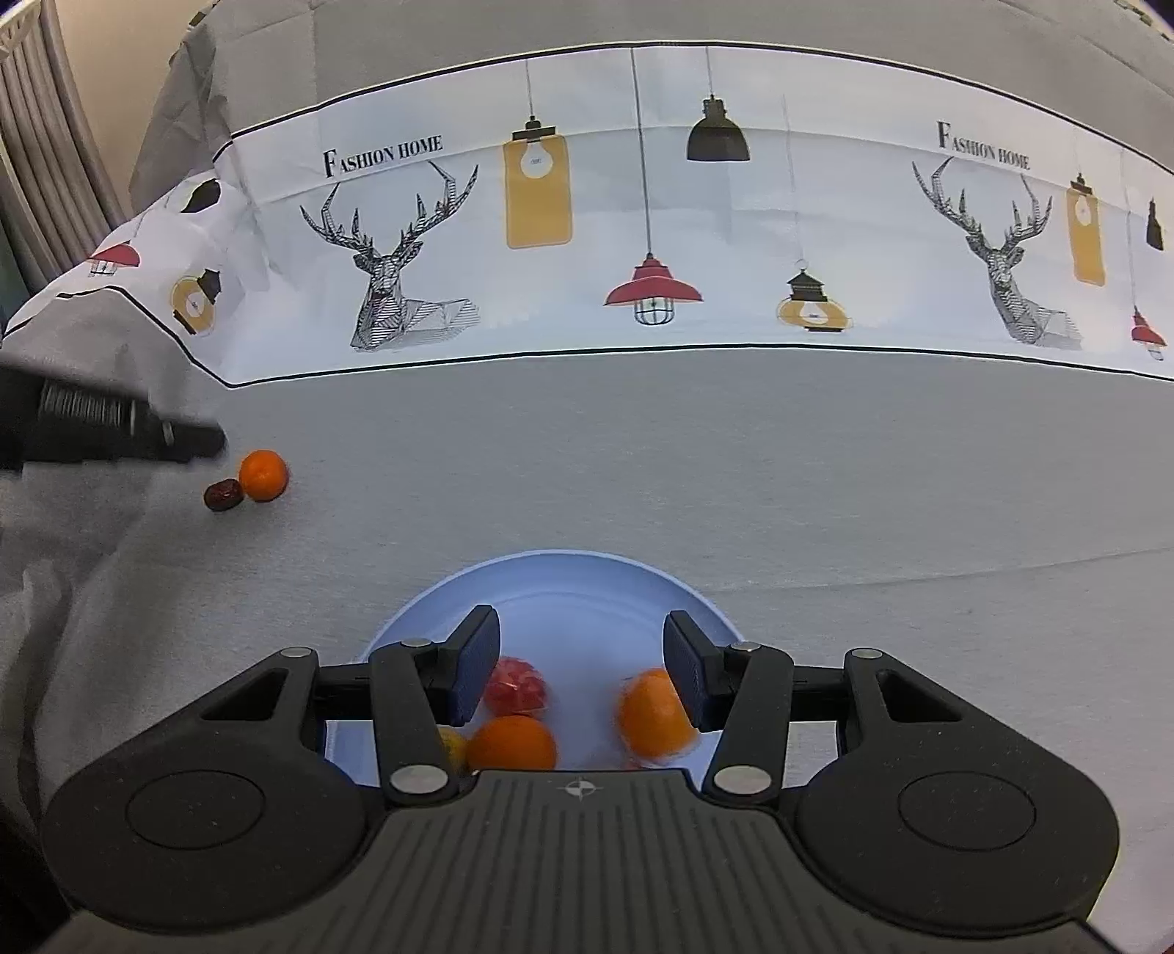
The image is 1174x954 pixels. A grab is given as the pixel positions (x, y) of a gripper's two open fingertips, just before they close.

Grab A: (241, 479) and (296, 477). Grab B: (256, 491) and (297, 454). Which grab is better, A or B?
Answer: A

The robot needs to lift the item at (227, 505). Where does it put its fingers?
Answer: [[205, 512], [297, 468]]

